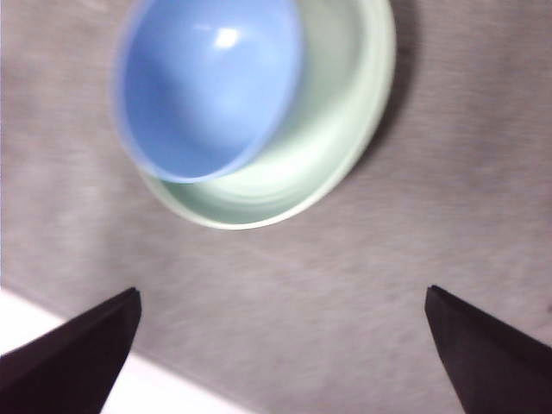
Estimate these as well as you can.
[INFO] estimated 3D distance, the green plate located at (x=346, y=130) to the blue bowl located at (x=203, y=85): 4.8 inches
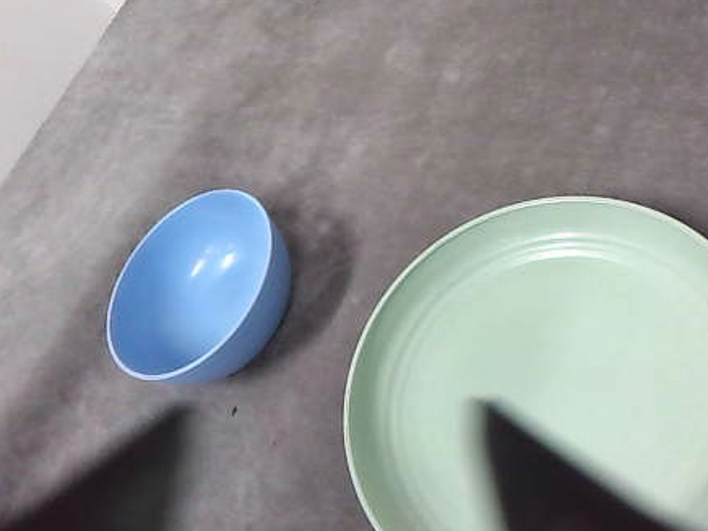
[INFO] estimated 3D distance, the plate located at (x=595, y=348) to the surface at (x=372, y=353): 4.4 inches
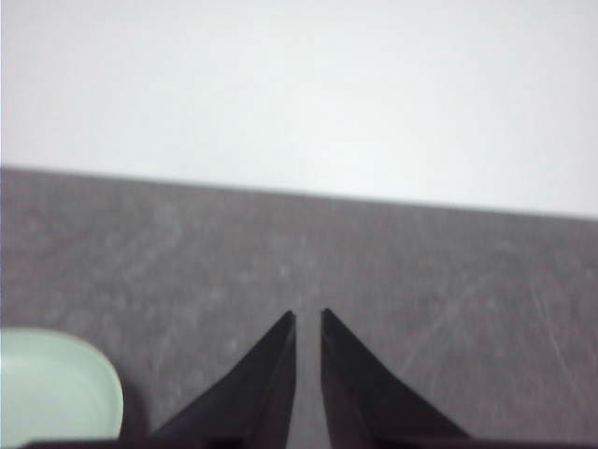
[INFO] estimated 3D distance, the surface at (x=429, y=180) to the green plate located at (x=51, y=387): 23.2 inches
